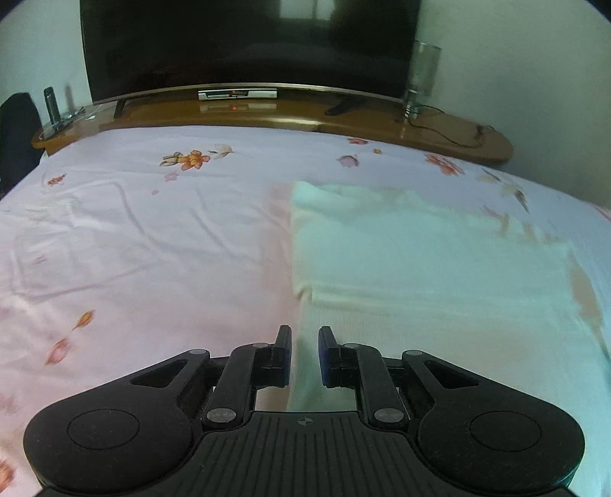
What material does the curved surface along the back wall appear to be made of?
Brown wood
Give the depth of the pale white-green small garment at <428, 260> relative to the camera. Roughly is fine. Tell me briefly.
Depth: 25 centimetres.
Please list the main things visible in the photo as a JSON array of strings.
["television", "wooden shelf", "clear glass", "floral bedsheet", "pale mint cloth item", "black gripper"]
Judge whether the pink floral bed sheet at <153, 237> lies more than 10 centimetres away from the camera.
yes
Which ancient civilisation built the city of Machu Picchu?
The Inca
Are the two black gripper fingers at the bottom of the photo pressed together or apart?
Apart
